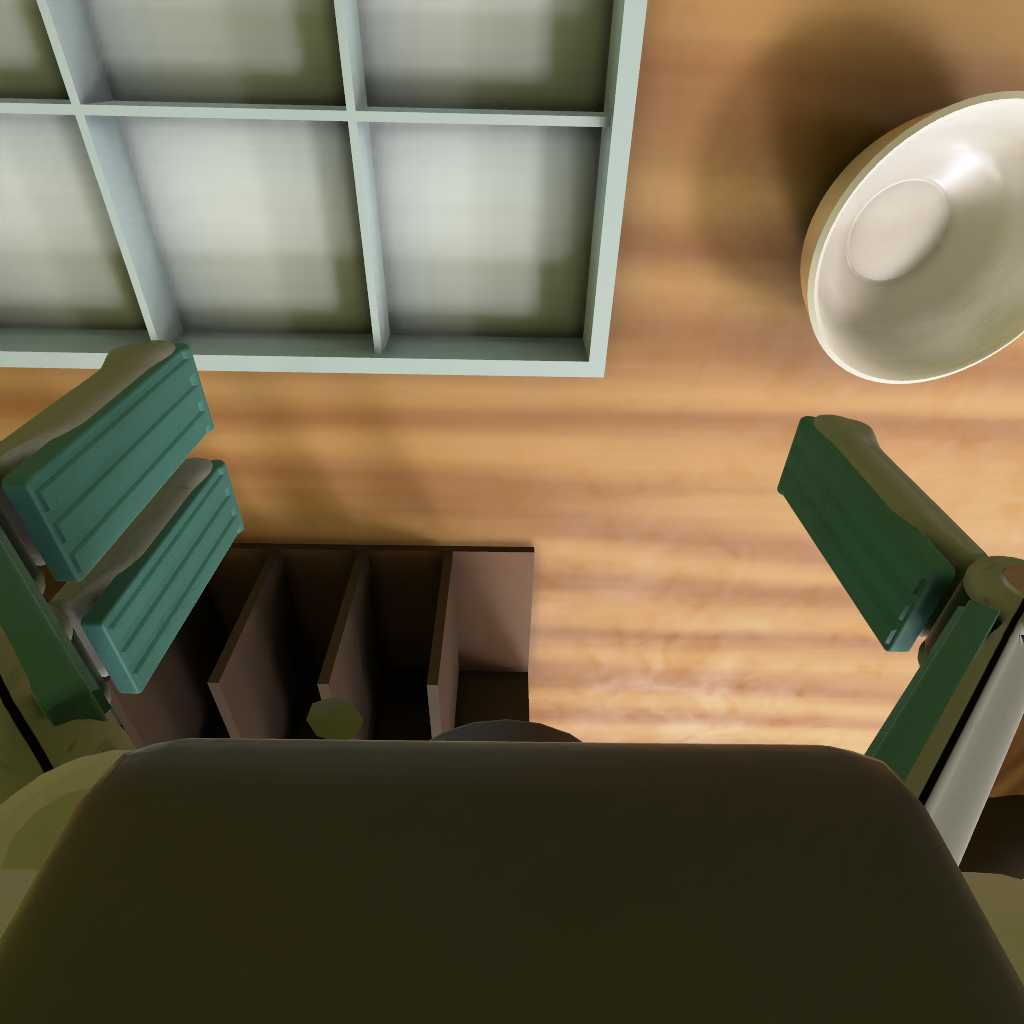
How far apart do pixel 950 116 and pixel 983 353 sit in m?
0.093

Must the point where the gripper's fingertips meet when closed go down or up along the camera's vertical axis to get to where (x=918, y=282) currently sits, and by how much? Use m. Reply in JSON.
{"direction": "up", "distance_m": 0.085}

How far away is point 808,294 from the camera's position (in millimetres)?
233

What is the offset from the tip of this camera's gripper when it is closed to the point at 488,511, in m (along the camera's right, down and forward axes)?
(-0.012, 0.014, 0.217)

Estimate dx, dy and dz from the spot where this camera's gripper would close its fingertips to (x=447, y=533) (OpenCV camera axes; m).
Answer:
(-0.036, 0.026, 0.227)

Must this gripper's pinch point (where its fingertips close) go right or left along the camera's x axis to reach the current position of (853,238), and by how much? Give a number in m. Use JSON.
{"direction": "right", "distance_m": 0.143}

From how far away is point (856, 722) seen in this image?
0.468 meters

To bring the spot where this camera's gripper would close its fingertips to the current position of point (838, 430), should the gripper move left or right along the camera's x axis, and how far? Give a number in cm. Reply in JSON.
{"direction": "right", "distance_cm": 6.4}

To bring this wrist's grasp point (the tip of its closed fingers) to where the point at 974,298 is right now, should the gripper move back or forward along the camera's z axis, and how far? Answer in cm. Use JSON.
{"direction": "forward", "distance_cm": 12.5}

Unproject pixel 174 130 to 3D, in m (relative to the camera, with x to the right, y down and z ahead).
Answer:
(-0.128, -0.145, 0.235)

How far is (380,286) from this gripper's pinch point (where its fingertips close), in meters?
0.161

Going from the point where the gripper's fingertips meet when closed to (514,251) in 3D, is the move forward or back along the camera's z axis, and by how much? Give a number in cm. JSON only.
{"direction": "forward", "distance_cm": 13.0}

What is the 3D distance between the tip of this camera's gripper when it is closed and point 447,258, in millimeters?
164

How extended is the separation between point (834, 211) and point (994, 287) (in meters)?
0.092

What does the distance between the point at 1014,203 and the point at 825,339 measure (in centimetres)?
8.8

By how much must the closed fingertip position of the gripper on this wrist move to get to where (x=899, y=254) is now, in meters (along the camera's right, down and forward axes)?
(0.165, -0.095, 0.129)

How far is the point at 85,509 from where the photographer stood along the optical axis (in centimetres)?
9.0

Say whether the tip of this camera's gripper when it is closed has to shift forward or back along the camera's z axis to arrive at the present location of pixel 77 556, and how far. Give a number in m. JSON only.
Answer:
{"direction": "back", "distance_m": 0.044}

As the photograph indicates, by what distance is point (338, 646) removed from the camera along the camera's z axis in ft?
0.987

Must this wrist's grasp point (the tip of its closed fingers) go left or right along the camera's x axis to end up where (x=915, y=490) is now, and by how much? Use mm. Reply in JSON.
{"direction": "right", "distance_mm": 70}
